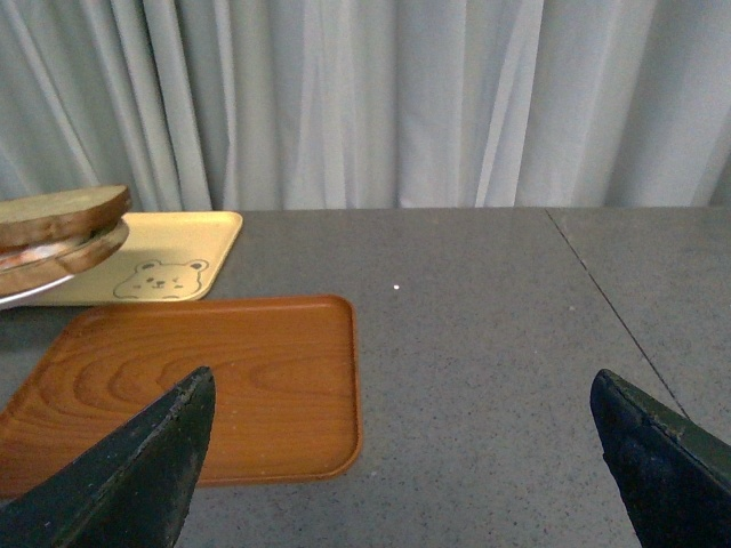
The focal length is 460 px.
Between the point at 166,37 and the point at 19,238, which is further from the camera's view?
the point at 166,37

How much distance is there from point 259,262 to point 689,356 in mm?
497

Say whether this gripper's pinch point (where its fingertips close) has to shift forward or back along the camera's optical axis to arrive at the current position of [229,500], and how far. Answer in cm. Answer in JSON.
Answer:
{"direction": "forward", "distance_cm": 22.7}

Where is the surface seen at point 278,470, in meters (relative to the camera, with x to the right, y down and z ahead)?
(-0.067, 0.146, 0.346)

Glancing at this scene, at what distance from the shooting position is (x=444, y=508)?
12.61 inches

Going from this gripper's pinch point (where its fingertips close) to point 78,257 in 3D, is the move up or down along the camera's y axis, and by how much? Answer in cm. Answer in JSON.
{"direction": "up", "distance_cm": 4.1}

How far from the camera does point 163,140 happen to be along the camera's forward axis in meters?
0.672

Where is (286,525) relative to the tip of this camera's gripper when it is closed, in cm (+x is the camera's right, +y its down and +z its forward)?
(-6.3, 14.8, 21.2)

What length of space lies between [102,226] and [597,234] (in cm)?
63.0

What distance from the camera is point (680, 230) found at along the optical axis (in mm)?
667

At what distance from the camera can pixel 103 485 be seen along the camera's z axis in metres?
0.065

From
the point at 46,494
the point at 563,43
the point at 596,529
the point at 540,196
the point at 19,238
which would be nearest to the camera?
the point at 46,494

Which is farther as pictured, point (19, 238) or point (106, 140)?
point (106, 140)

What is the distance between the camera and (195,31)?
594mm

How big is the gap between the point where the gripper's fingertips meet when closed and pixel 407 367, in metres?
0.343

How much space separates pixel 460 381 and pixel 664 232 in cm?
45.8

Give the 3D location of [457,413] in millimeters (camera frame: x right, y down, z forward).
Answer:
(78, 115, 389)

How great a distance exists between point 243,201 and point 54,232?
1.230 ft

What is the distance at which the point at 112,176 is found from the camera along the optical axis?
2.367 ft

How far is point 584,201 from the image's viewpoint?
2.414 ft

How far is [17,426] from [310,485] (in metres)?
0.261

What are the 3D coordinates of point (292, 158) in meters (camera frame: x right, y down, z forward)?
(-0.109, -0.182, 0.680)

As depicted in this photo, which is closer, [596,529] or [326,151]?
[596,529]

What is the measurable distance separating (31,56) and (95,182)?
0.182 meters

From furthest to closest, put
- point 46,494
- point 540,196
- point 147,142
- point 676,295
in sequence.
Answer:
point 540,196 > point 147,142 > point 676,295 > point 46,494

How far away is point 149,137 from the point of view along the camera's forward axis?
659mm

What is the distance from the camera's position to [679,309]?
508mm
